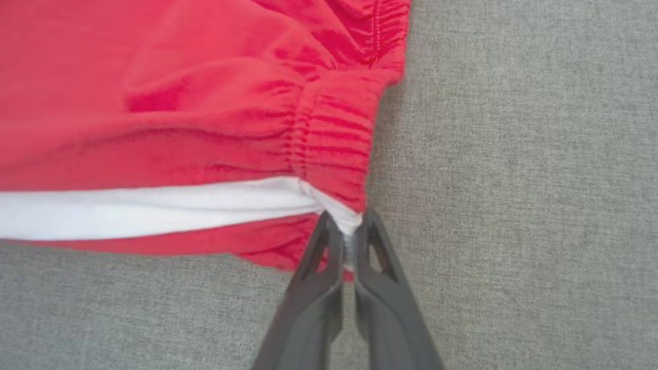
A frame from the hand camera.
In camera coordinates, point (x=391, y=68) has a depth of 6.3 in.
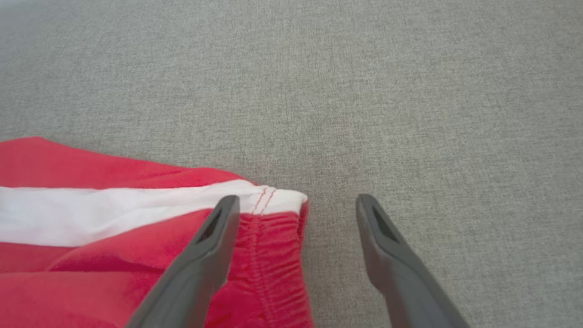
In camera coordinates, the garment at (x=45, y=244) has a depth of 6.0 in.
